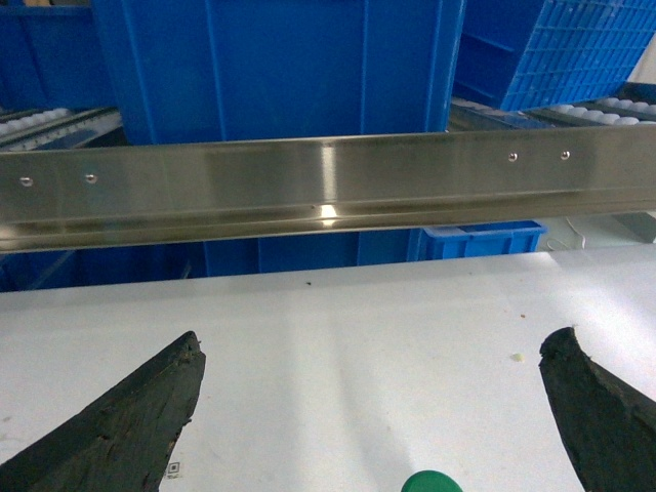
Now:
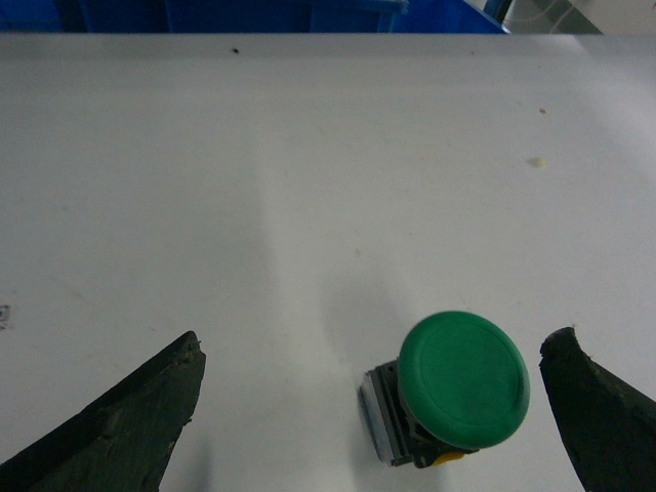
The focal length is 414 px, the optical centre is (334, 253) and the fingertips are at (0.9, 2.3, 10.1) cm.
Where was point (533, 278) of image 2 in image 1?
[514, 447]
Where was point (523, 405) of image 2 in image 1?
out of view
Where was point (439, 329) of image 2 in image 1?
[421, 481]
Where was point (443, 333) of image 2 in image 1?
[423, 483]
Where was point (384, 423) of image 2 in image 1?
out of view
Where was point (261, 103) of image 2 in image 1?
[325, 321]
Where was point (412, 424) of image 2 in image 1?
out of view
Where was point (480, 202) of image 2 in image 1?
[475, 390]
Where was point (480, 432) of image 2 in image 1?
out of view
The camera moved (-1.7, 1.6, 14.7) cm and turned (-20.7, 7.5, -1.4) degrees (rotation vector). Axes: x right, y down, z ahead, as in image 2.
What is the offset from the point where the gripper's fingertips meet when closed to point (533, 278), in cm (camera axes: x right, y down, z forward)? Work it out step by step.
Match in image 1: (514, 447)
Lens distortion: small
Without the rotation = (514, 447) rotated by (20.7, -7.5, 1.4) degrees = (437, 283)
Disparity in x = 437 - 533 = -96 px
Pixels from centre = 437 - 334 = 103 px
Depth = (focal length × move right - pixels from centre × move ahead) / disparity = (414 × (-1.7) - 103 × 14.7) / (-96) = (-703.8 - 1514.1) / (-96) = -2217.9 / (-96) = 23.1 cm
Right of the camera = (x - centre x) × depth / focal length = (533 - 334) × 23.1 / 414 = 11.1 cm
Down from the camera = (y - centre y) × depth / focal length = (278 - 253) × 23.1 / 414 = 1.4 cm
Offset = (right, down, depth) - fingertips = (11.1, 1.4, 23.1) - (0.9, 2.3, 10.1) = (10.2, -0.9, 13.0) cm
Between the fingers? no
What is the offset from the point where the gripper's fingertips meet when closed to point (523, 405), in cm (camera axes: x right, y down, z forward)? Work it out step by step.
Match in image 1: out of view, so can't triangulate
Depth by eye ≈ 11.3 cm
Right of the camera = (x - centre x) × depth / focal length = (523 - 334) × 11.3 / 414 = 5.2 cm
Down from the camera = (y - centre y) × depth / focal length = (405 - 253) × 11.3 / 414 = 4.1 cm
Offset = (right, down, depth) - fingertips = (5.2, 4.1, 11.3) - (0.9, 2.3, 10.1) = (4.3, 1.8, 1.2) cm
Between the fingers? no
